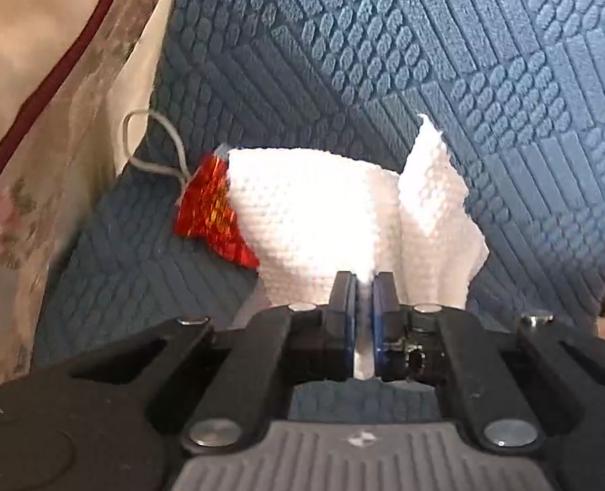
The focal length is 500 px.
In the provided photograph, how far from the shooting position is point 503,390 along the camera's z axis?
0.234 feet

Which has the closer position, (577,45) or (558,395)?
(558,395)

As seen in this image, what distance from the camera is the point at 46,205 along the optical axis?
0.774ft

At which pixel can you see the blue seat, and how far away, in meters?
[146, 257], 0.296 meters

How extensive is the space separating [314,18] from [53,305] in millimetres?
217

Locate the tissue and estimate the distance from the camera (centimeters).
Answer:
[340,210], 17.4 centimeters

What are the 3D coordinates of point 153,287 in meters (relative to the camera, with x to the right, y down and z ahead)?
(-0.087, 0.026, 0.286)

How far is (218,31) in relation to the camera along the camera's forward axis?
26.2 centimetres

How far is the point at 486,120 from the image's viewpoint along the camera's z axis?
0.280 m

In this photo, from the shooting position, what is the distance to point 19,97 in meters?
0.191

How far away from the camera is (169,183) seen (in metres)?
0.325

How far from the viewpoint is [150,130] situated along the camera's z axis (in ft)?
1.028

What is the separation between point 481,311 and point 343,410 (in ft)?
0.429

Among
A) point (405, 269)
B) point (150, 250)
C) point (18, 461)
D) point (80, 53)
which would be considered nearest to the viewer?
point (18, 461)

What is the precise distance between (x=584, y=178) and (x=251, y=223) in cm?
22.6

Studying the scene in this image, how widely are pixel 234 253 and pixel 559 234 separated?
0.220 metres

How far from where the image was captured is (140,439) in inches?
2.47

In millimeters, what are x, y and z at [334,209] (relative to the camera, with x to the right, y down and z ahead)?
(11, -12, 175)

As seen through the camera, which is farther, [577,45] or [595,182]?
[595,182]
